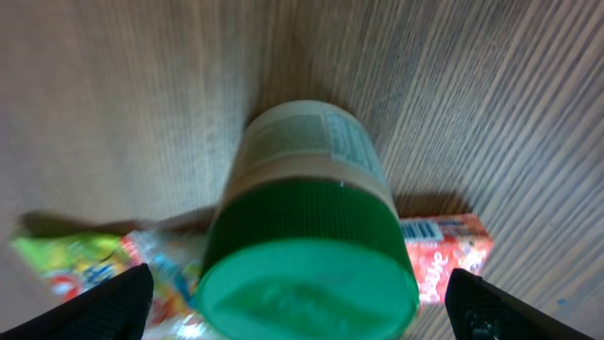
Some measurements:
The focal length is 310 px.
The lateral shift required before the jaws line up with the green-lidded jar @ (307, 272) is 0.2 centimeters to the right.
